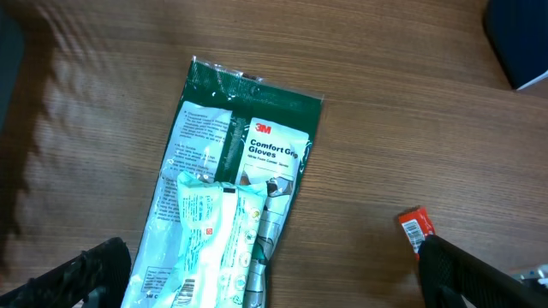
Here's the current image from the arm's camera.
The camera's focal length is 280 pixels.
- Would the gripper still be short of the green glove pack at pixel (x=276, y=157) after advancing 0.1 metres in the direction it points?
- yes
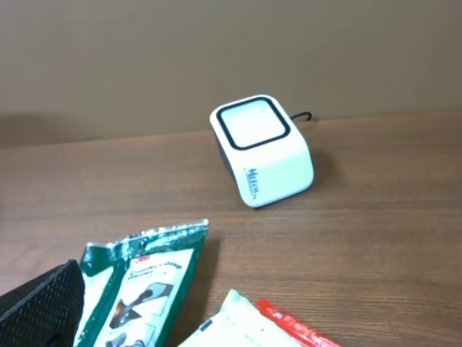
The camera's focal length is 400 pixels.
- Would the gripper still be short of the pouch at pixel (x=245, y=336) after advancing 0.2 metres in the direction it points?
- no
